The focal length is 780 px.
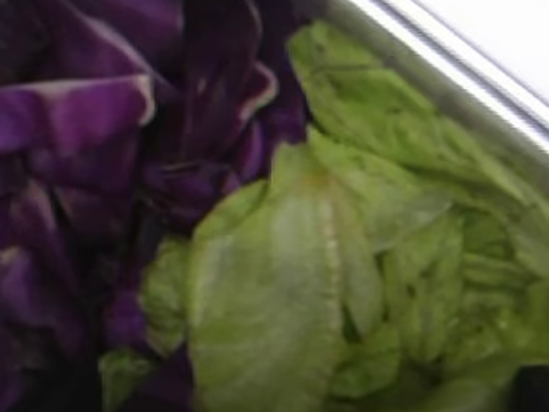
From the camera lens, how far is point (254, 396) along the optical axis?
128 millimetres

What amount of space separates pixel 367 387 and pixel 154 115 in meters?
0.058

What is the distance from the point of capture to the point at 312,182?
0.428 ft

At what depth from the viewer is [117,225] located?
0.144 meters

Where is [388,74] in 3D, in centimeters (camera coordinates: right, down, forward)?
(1.9, -2.2, 12.8)

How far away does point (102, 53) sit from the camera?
0.425ft

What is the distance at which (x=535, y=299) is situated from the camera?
13.0cm

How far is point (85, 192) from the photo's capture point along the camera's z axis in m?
0.141

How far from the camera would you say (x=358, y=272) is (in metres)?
0.128

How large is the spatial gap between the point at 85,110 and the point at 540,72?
83 millimetres

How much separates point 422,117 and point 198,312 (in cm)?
4.9

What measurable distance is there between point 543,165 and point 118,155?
0.237 feet

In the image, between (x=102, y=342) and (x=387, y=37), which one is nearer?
(x=387, y=37)

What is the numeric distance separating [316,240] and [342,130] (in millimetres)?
21

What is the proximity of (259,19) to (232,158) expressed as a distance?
0.024 meters

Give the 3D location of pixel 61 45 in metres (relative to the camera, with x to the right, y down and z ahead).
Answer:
(-0.035, -0.026, 0.131)

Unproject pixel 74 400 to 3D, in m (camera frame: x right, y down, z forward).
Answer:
(-0.026, 0.026, 0.104)

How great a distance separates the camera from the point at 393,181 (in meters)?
0.131

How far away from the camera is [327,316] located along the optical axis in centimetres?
12.6
